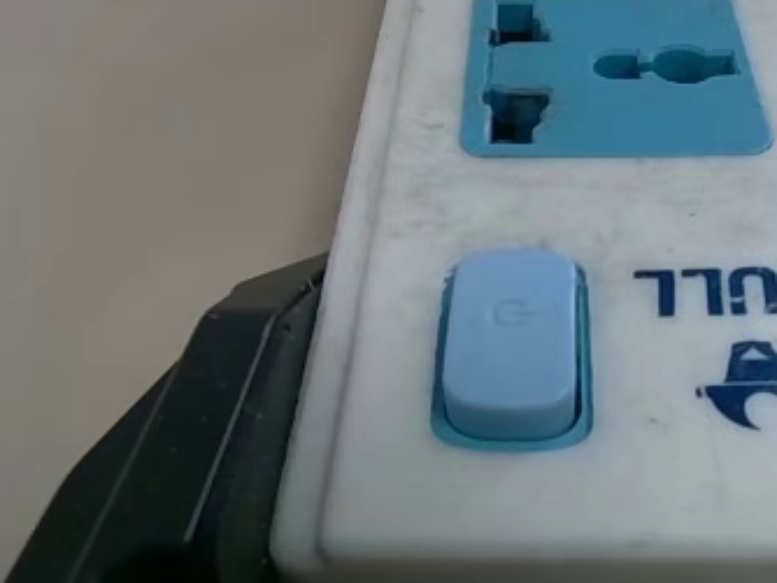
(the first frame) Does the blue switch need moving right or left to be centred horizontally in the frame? left
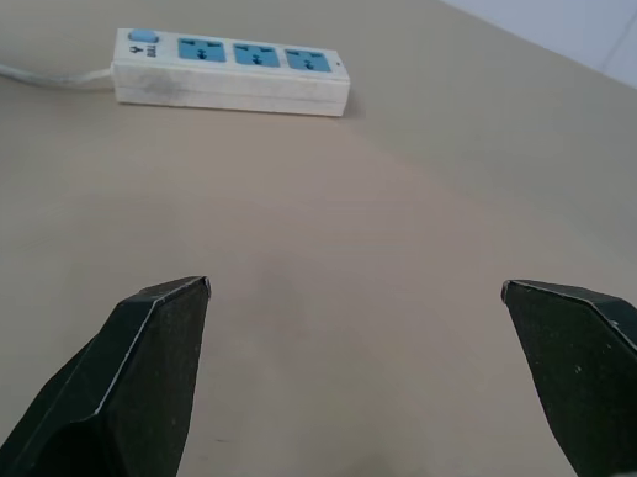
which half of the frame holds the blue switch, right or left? left
